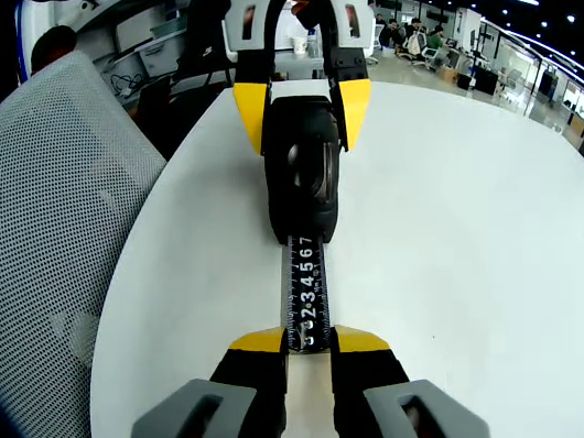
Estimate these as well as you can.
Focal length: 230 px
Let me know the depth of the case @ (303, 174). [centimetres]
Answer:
13.1 centimetres
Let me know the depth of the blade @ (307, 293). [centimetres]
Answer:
12.5 centimetres
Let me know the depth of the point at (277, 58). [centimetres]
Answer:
84.7 centimetres
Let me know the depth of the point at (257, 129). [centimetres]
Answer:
14.0 centimetres
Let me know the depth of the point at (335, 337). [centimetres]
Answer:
9.4 centimetres
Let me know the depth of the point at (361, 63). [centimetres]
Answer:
12.0 centimetres
